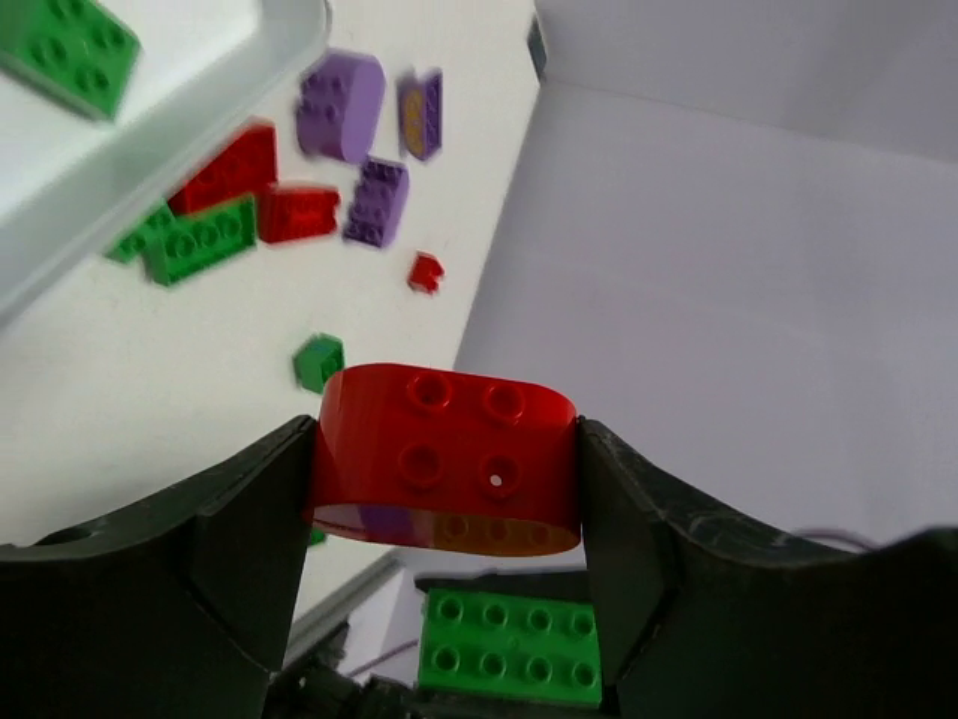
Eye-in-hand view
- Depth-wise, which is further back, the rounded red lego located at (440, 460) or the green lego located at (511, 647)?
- The green lego
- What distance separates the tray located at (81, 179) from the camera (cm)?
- 22.1 cm
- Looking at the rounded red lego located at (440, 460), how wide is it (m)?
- 0.057 m
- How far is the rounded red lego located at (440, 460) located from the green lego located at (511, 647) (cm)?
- 11.3 cm
